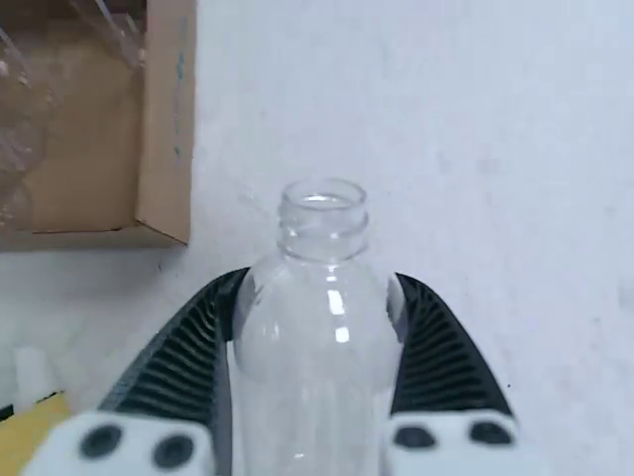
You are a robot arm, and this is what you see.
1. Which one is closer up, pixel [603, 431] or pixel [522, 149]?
Pixel [603, 431].
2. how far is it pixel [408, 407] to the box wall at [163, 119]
About 196 mm.
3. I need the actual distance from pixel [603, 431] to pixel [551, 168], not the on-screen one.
About 137 mm.
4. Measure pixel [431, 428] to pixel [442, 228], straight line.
About 181 mm.
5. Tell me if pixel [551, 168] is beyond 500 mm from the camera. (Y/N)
N.
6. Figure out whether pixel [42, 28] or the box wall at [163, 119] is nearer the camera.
The box wall at [163, 119].
